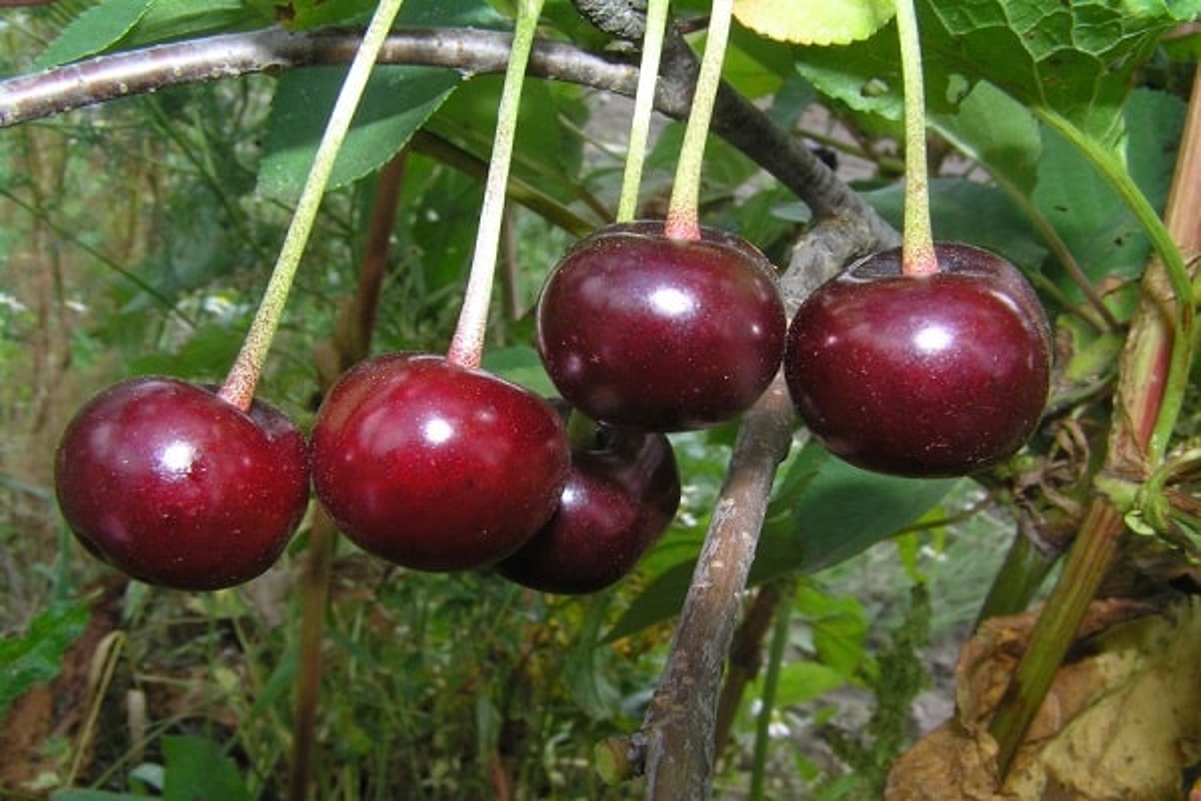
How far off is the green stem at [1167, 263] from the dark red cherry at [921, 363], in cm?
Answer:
The direct distance between the dark red cherry at [921, 363] and the green stem at [1167, 263] works out to 6.8 cm.
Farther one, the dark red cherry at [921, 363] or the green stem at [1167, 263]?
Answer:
When the dark red cherry at [921, 363] and the green stem at [1167, 263] are compared by camera distance, the farther is the green stem.
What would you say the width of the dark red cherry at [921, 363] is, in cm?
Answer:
The real width of the dark red cherry at [921, 363] is roughly 2.1 cm.
